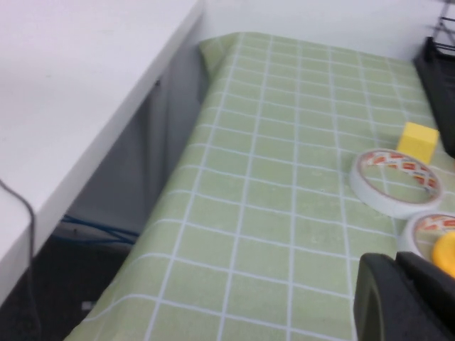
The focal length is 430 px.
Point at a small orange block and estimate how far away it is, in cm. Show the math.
Pixel: (417, 142)
Endpoints: (413, 156), (423, 126)
Size in the image = sqrt((423 - 413)^2 + (156 - 126)^2) = 32 px
True size: about 3.6 cm
Distance = focal length * true size / size in the image = 430 * 3.6 / 32 = 48.4 cm
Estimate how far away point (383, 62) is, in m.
0.705
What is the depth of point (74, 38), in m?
0.624
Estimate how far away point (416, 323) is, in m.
0.077
